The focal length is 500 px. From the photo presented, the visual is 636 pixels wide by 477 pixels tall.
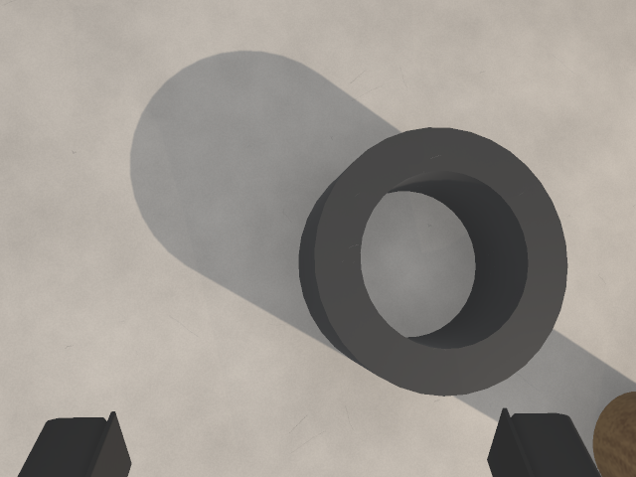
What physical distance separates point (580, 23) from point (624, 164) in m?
0.086

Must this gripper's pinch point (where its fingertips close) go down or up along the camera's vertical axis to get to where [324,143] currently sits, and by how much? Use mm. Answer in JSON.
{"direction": "up", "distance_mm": 92}

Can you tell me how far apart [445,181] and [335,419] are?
12.8 centimetres

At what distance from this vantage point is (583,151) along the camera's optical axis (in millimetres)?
285

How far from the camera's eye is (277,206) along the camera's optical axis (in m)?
0.252

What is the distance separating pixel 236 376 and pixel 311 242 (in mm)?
78

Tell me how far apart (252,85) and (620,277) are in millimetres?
228

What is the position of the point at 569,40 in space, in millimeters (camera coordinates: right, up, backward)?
(146, 115, -290)

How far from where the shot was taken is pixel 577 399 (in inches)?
10.65

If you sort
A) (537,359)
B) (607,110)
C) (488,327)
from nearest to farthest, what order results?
(488,327) < (537,359) < (607,110)

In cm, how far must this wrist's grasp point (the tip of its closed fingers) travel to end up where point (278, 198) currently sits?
15.7

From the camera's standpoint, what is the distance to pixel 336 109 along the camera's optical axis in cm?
26.2

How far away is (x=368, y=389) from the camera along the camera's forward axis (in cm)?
25.1

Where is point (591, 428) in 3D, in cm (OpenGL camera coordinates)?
(14.8, -10.3, -27.0)

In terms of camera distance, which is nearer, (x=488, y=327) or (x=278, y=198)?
(x=488, y=327)

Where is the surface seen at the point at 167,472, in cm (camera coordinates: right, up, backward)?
(-6.9, -10.8, -23.1)

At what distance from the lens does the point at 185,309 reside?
23.9 centimetres

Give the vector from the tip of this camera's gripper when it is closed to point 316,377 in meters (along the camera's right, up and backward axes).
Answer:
(0.001, -0.025, -0.138)

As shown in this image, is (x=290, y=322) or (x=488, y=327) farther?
(x=290, y=322)

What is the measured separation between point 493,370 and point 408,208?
0.092 metres

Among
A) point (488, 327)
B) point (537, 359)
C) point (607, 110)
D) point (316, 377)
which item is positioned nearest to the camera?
point (488, 327)

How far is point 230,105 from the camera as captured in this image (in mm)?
252

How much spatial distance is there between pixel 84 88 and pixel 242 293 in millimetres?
124

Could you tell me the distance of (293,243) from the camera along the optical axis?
0.251m

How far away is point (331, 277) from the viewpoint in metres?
0.204
